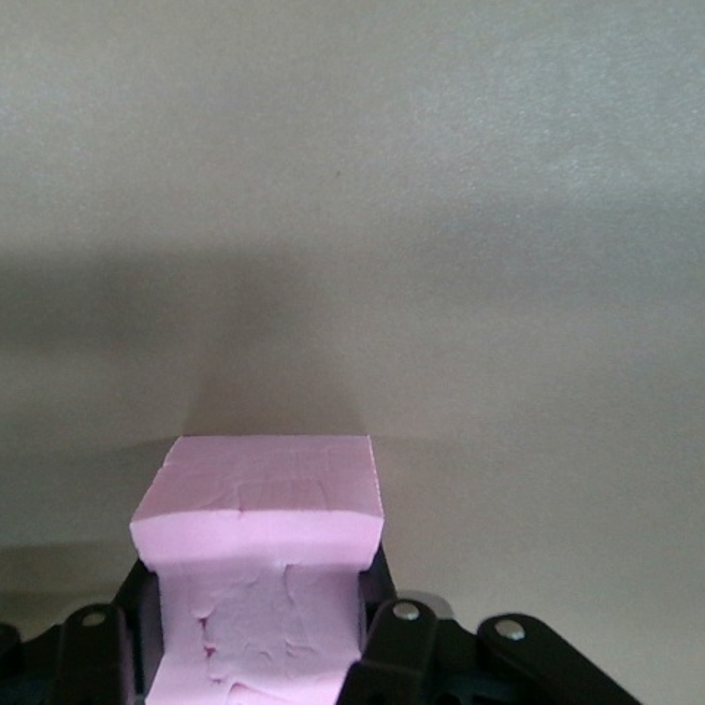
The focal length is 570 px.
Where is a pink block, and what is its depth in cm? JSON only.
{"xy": [257, 529], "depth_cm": 13.2}
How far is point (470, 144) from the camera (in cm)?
16.3
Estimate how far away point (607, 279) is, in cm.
17.1
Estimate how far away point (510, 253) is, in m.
0.170
